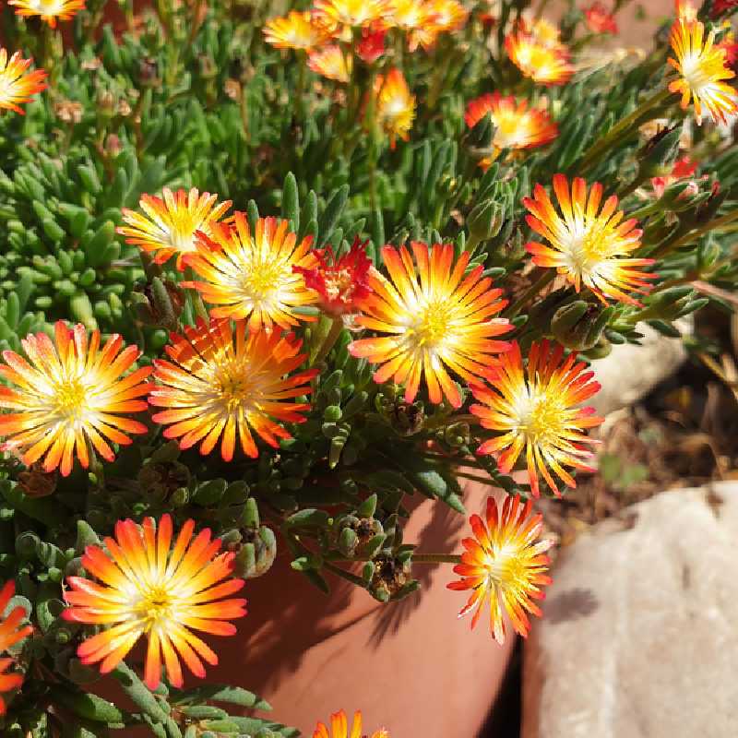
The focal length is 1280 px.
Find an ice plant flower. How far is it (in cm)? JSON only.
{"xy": [154, 597], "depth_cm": 27.7}
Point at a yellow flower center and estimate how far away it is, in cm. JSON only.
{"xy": [540, 416], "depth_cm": 30.6}
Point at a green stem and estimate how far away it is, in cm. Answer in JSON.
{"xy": [622, 129], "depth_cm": 37.1}
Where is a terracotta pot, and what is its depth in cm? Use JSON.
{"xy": [368, 646], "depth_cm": 36.1}
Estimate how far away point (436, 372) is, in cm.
29.9
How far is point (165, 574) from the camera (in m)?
0.28
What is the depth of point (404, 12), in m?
0.39
